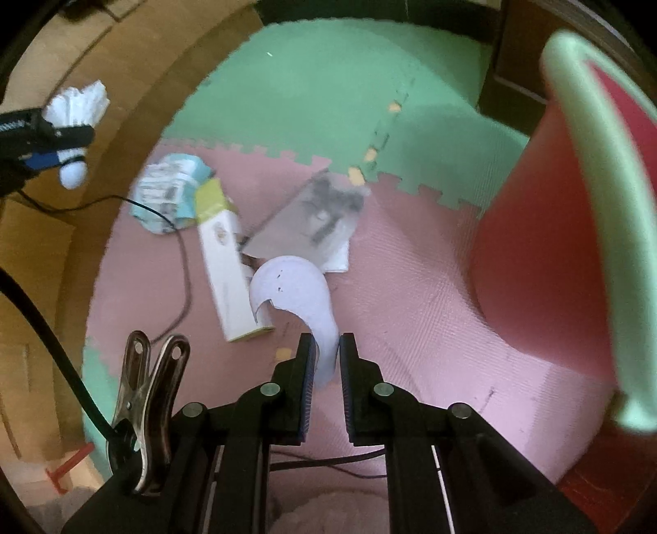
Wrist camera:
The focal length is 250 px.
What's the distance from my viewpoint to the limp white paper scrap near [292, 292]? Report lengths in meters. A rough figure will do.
About 0.12 m
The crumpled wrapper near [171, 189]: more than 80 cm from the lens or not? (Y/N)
N
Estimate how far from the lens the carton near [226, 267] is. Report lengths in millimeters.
About 299 mm
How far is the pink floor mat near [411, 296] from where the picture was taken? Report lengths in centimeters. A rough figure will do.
About 29 cm
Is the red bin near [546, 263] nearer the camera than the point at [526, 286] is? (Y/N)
Y
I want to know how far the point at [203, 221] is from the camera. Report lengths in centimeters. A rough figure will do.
About 32 cm
